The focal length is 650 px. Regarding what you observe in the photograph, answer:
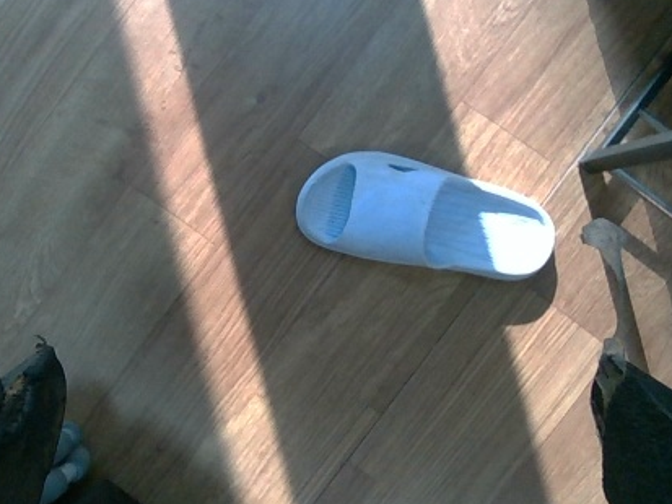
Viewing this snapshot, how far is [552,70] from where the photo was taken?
2.001 ft

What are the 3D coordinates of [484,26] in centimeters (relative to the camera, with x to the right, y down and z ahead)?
(13.5, -20.7, 60.8)

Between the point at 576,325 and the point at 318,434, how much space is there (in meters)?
0.254

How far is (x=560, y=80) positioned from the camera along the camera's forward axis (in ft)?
2.003

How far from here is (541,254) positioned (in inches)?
21.97

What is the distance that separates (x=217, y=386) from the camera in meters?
0.586

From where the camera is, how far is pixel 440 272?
604 mm

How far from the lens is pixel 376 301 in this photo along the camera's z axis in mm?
601

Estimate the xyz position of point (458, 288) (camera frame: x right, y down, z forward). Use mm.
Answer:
(109, 33, 606)

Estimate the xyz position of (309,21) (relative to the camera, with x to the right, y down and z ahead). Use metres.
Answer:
(-0.024, -0.212, 0.593)

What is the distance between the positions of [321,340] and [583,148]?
0.295 metres

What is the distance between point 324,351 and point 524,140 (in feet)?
0.870

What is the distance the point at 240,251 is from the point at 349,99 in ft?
0.562

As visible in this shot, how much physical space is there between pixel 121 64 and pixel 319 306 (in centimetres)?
29.1

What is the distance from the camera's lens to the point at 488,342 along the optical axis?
23.99 inches

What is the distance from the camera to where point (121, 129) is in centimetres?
58.3

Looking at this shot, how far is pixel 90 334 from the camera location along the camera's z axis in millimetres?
579

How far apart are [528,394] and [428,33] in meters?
0.342
